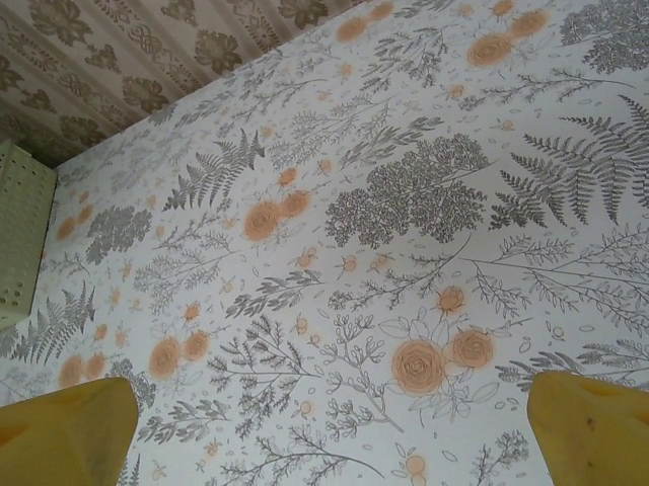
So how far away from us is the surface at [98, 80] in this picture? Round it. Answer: 58 centimeters
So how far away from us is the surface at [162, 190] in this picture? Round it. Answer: 52 centimeters
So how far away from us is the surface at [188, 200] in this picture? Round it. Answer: 49 centimeters
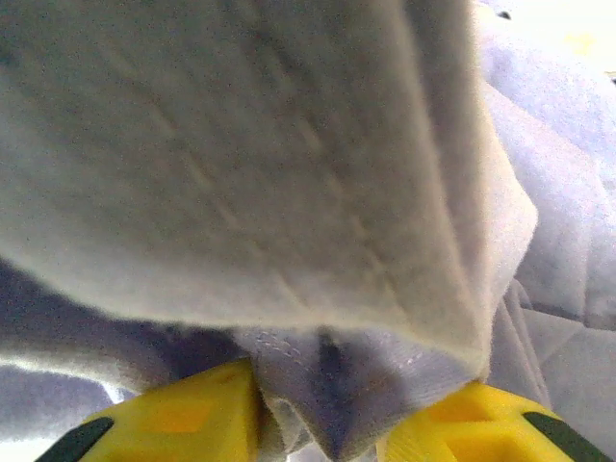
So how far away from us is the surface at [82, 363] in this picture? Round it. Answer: 7 centimeters
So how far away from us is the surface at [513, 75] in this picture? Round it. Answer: 17 centimeters
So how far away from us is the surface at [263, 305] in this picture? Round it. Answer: 7 centimeters
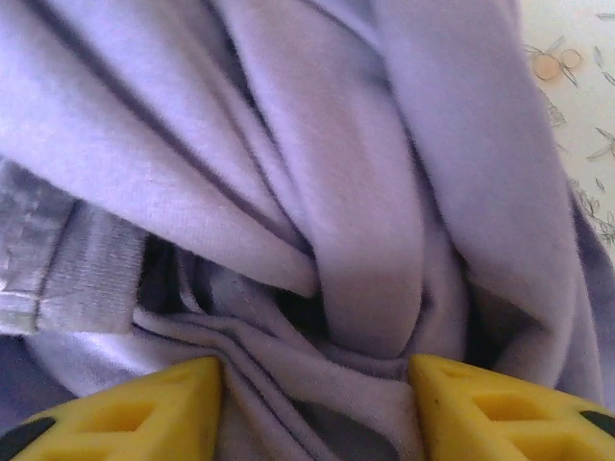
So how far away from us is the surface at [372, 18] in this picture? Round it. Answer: 7 centimeters
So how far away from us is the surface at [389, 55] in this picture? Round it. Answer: 8 centimeters
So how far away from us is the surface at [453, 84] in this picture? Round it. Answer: 8 centimeters
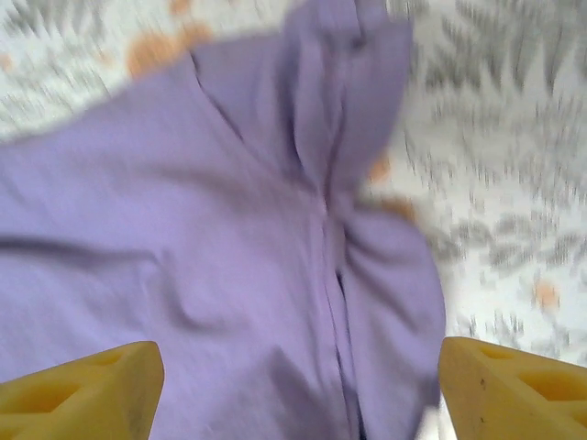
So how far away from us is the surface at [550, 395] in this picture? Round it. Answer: 7 centimeters
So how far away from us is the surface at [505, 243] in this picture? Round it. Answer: 23 centimeters
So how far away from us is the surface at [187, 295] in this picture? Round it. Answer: 25 centimeters
